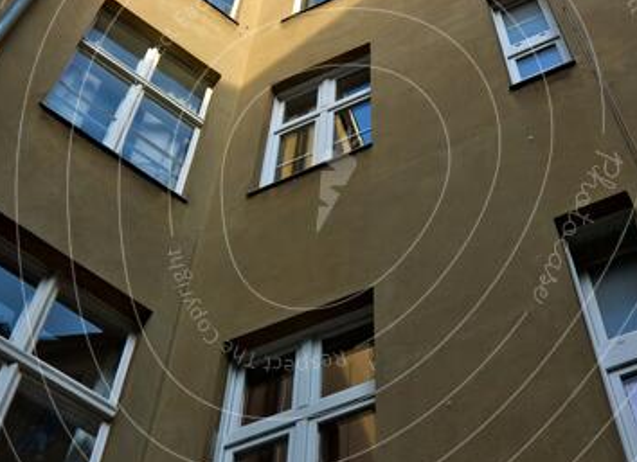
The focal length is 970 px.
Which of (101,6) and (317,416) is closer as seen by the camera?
(317,416)

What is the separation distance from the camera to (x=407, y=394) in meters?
7.69

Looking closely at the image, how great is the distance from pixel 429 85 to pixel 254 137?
2434mm

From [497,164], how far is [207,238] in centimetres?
338

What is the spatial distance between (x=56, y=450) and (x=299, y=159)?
4791mm

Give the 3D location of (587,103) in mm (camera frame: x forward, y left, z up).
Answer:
(9191, -2573, 1220)

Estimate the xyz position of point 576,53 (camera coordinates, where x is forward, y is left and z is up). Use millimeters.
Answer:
(10016, -2691, 1855)

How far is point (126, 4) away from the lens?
12761mm

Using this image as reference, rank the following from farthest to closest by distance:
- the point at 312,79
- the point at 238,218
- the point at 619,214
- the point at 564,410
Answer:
the point at 312,79 > the point at 238,218 > the point at 619,214 > the point at 564,410

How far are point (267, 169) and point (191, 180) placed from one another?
3.00 feet

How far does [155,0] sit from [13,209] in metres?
5.17

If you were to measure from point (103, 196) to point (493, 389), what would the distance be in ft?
16.0

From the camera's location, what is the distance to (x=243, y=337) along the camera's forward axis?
9319 millimetres

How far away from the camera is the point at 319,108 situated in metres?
12.2

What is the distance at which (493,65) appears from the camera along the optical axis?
1055 cm

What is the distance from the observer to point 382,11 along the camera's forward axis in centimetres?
1307

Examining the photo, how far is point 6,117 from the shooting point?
9820 mm

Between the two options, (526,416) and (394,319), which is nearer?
(526,416)

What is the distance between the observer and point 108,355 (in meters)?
9.25

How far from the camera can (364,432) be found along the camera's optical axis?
7.89 meters

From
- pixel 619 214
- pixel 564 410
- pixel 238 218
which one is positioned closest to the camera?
pixel 564 410

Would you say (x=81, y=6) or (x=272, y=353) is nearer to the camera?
(x=272, y=353)

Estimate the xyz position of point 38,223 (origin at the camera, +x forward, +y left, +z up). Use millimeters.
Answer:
(9218, 2653, 68)
